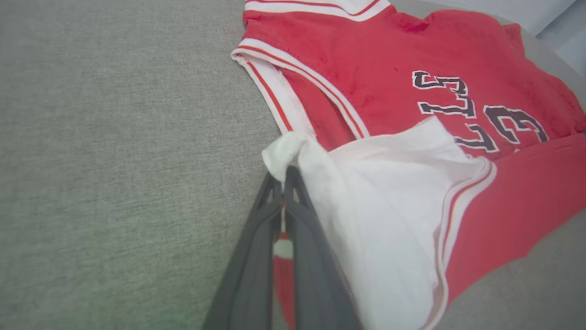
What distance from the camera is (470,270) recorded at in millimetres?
134

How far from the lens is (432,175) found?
13.9 centimetres

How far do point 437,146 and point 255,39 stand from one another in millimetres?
155

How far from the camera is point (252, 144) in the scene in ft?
0.46

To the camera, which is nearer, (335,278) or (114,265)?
(335,278)

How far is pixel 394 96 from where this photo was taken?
0.19 m

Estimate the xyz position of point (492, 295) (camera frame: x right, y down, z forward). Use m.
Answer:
(0.124, 0.086, 0.133)

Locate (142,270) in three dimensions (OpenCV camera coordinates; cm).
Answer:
(-6.7, 5.1, 9.8)

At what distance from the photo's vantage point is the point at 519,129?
0.21 meters

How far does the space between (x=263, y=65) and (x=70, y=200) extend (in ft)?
0.47

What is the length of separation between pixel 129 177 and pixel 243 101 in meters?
0.08

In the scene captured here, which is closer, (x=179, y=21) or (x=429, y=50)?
(x=179, y=21)

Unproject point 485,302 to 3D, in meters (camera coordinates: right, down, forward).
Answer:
(0.117, 0.088, 0.130)

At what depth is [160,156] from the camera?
124 mm

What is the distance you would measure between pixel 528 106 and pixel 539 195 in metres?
0.12

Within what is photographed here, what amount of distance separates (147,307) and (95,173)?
0.07 metres

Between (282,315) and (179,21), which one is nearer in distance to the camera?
(282,315)

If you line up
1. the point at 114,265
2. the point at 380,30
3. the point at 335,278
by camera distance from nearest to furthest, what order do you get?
the point at 335,278 → the point at 114,265 → the point at 380,30

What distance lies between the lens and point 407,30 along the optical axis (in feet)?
0.83

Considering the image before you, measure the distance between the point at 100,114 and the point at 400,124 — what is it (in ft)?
0.66

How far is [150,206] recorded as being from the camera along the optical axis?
0.364 ft

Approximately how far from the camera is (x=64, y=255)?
9.4 centimetres

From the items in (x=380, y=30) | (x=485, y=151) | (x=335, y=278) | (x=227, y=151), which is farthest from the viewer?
(x=380, y=30)
